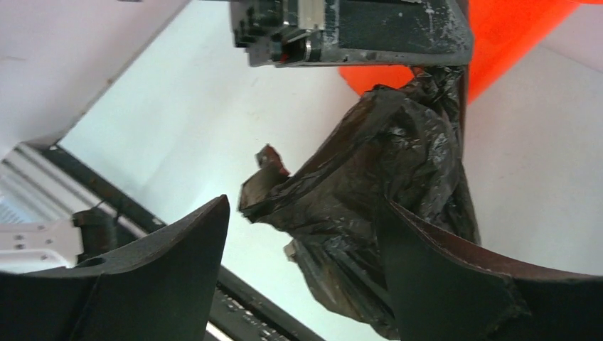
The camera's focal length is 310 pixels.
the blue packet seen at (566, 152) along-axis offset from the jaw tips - can't see any blue packet
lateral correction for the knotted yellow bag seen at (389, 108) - knotted yellow bag not found
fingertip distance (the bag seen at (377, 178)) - 0.04 m
